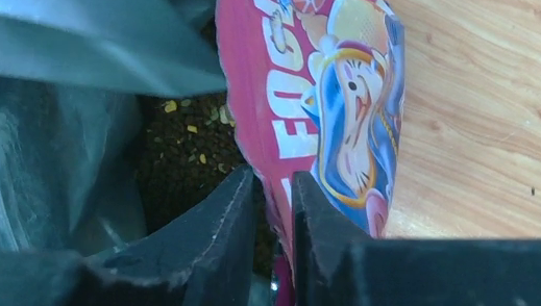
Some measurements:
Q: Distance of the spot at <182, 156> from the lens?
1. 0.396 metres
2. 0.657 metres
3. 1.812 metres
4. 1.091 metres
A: 1
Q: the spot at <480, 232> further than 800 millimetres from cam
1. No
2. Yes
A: 1
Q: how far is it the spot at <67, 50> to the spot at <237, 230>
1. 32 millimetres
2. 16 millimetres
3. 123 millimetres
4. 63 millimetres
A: 3
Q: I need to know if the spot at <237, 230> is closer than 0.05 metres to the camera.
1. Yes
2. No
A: 2
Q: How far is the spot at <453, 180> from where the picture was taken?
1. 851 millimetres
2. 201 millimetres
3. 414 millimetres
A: 3
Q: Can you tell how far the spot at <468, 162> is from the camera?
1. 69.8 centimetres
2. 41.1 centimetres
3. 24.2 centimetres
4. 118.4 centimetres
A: 2
